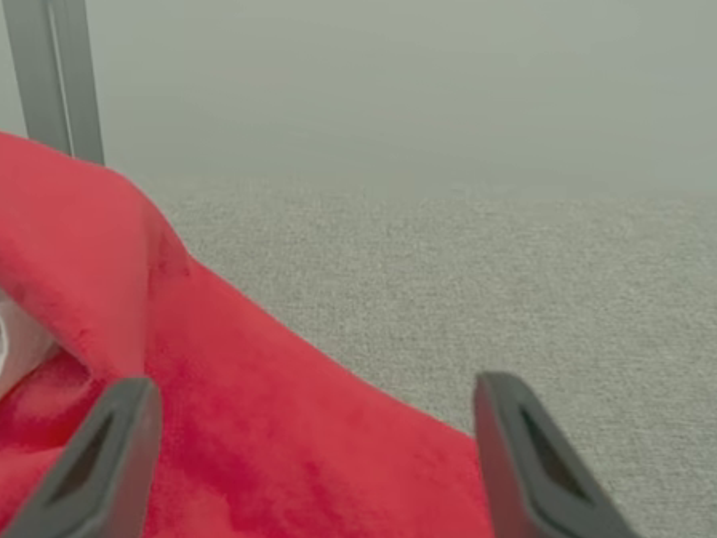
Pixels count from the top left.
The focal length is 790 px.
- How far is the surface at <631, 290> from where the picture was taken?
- 37.0 cm
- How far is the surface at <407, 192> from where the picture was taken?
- 47.2 cm
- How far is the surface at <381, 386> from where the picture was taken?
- 28.8 cm
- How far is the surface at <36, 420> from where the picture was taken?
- 18.9 cm
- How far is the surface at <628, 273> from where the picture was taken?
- 38.6 cm
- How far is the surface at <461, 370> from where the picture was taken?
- 30.2 cm
